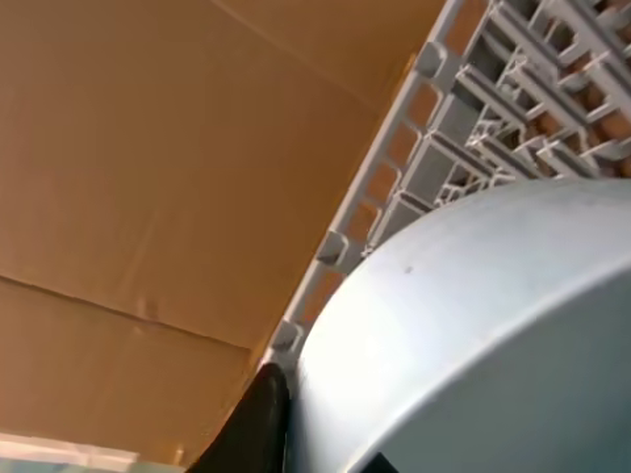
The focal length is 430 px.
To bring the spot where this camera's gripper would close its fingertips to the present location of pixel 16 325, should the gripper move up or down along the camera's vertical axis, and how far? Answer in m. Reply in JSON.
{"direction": "down", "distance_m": 0.071}

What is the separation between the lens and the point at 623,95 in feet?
0.85

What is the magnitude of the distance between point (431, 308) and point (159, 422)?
632mm

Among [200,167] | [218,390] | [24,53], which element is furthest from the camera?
[218,390]

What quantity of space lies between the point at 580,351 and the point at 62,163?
1.612 ft

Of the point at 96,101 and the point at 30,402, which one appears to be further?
the point at 30,402

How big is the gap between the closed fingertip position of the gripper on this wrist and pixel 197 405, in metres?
0.58

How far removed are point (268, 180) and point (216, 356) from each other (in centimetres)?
25.9

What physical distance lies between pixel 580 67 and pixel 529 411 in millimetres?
321

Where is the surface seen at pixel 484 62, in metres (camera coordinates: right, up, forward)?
(0.154, 0.160, 0.401)

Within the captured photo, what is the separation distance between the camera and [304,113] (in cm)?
54.1

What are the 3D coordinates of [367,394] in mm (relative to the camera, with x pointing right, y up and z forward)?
(7, -23, 63)

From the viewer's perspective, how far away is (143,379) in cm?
56.3

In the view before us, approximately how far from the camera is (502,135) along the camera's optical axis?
386 millimetres

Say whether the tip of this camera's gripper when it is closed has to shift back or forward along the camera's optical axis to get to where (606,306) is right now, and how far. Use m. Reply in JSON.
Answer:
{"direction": "forward", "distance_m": 0.022}

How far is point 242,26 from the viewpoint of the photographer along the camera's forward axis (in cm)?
48.2

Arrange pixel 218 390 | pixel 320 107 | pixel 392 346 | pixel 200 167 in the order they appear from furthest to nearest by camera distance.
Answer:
pixel 218 390
pixel 320 107
pixel 200 167
pixel 392 346

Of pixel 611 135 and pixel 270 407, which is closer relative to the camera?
pixel 270 407

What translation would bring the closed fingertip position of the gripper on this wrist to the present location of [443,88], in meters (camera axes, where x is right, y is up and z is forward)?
(0.122, 0.167, 0.297)

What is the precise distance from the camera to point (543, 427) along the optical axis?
12.6 cm

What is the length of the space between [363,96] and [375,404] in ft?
1.80

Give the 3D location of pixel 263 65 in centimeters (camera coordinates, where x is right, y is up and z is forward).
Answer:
(-6.3, 20.4, 50.4)

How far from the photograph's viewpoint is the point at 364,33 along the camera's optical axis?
0.54 metres

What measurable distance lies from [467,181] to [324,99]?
0.23 m

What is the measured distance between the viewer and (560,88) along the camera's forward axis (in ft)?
1.12

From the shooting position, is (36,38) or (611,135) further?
(36,38)

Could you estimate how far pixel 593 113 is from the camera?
1.054ft
